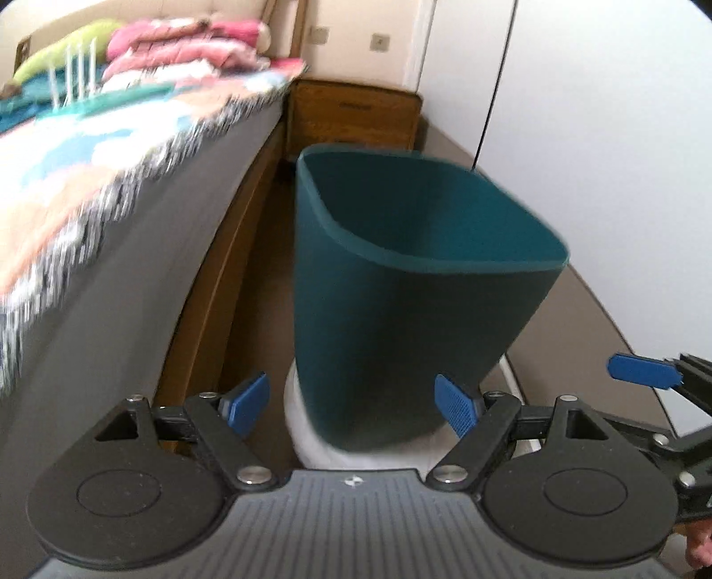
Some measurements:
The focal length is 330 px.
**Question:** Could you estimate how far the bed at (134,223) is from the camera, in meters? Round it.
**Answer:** 0.21 meters

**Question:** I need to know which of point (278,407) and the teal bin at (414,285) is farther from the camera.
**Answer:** Point (278,407)

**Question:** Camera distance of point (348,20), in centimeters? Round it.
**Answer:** 111 centimeters

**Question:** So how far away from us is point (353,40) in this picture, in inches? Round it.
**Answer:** 46 inches

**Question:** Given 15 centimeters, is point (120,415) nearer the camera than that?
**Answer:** Yes

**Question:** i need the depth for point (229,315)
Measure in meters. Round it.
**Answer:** 0.49 meters

